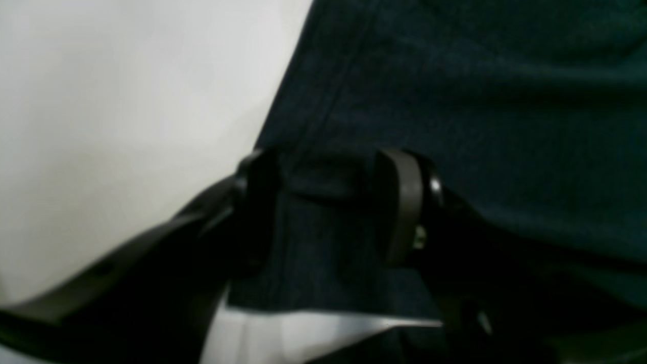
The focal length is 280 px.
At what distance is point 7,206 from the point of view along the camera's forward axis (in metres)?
0.12

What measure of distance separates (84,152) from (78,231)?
34 millimetres

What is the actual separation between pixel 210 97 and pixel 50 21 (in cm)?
6.7

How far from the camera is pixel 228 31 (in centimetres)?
12.4

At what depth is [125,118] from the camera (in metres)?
0.12

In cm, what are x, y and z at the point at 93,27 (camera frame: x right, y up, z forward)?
(-9.5, 6.4, 11.5)

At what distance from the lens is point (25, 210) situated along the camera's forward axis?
0.12 m

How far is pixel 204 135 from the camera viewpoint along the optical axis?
12.5cm

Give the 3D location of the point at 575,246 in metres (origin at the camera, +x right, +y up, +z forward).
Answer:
(0.140, -0.036, 0.149)

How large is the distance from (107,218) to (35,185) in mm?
32

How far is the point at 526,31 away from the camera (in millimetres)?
143

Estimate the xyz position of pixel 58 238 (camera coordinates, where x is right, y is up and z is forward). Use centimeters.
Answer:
(-11.3, -2.4, 11.9)

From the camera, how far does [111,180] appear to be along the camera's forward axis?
0.392ft

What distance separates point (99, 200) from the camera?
12.0 cm

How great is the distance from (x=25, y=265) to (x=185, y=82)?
10.4 cm

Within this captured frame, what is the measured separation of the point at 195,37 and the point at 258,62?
1.11 inches

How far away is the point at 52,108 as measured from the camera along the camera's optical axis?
115 millimetres

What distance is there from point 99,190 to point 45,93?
4.4cm
